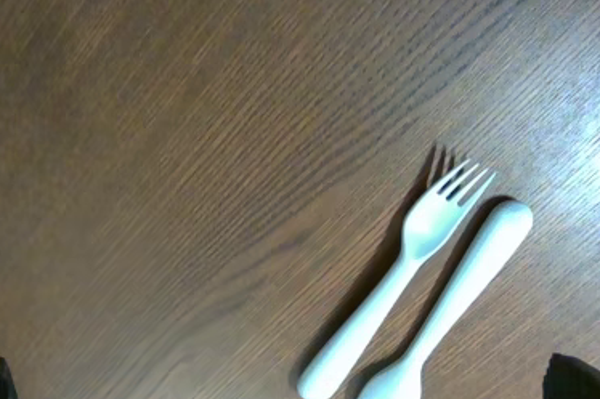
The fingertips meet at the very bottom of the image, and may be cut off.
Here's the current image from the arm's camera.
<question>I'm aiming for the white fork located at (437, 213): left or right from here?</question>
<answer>Right.</answer>
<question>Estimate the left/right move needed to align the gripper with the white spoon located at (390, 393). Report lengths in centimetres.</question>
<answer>Right: 6.9cm.</answer>
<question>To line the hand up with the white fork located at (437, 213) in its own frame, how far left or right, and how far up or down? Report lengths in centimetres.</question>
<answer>Right: 8.2cm, down: 4.2cm.</answer>
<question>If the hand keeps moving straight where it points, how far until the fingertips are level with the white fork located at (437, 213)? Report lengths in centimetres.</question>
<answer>~15.7cm.</answer>
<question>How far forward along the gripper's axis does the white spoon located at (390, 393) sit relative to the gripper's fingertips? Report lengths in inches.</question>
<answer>~5.8in.</answer>
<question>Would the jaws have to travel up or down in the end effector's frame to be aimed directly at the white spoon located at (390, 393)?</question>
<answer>Down.</answer>
